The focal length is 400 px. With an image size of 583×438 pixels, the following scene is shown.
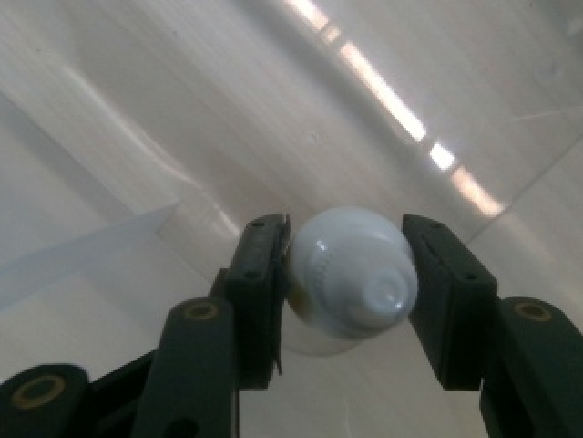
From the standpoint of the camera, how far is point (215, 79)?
15.0 cm

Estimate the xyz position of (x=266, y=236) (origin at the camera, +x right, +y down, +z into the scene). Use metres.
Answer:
(-0.006, 0.004, 0.094)

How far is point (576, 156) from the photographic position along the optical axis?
150 mm

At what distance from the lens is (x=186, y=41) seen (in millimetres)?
147

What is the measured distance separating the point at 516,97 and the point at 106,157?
0.524 ft

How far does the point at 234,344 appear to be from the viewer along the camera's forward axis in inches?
2.50

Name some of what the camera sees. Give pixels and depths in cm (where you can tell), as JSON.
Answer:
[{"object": "cap", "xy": [354, 274], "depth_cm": 7.5}, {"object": "clear box wall", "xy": [467, 110]}]

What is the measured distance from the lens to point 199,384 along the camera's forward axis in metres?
0.053

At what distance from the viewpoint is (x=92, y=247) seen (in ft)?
0.544

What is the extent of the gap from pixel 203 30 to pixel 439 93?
9.1 cm

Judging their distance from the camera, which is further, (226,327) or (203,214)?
(203,214)

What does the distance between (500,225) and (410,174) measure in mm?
43

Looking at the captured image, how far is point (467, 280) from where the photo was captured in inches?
2.85

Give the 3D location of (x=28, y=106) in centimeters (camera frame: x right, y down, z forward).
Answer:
(-10.1, -4.3, 15.5)

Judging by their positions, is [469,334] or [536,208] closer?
[469,334]

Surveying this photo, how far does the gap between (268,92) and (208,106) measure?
2.4 centimetres

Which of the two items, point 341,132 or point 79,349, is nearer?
point 341,132

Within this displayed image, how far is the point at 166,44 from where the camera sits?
14.8 centimetres
